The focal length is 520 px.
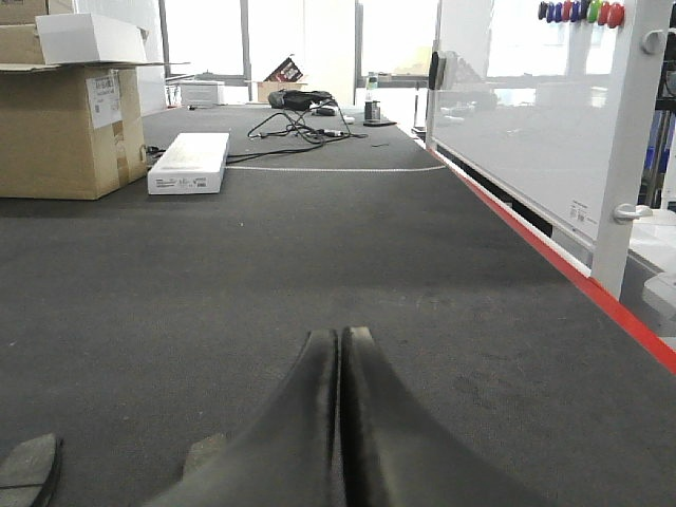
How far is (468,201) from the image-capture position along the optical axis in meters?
1.039

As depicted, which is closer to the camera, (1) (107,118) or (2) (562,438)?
(2) (562,438)

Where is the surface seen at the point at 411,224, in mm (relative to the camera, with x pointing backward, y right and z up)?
(-896, 127, 21)

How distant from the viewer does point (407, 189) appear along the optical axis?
44.65 inches

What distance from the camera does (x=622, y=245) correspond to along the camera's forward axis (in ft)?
2.130

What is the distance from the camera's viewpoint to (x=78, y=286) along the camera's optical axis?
63.3 cm

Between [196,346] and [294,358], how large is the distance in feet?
0.315

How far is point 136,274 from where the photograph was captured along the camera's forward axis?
671mm

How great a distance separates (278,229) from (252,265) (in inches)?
6.31

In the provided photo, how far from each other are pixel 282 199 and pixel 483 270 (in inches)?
18.94

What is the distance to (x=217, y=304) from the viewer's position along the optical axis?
0.593m

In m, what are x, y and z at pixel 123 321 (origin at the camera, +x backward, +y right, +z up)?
(-0.551, -0.225, -0.089)

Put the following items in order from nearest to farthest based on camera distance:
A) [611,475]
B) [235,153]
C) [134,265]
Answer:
[611,475] < [134,265] < [235,153]

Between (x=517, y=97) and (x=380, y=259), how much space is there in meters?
0.498

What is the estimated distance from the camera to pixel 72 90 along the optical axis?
3.072ft

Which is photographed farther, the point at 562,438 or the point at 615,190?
the point at 615,190

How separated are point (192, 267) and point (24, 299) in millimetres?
192

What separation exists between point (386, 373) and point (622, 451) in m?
0.357

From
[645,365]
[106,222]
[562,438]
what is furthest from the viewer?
[106,222]

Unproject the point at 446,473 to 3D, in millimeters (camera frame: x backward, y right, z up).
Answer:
(-70, 14, -32)

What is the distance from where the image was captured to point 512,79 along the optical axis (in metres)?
1.042

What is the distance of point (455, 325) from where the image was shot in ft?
1.805

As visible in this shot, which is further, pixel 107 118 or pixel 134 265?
pixel 107 118
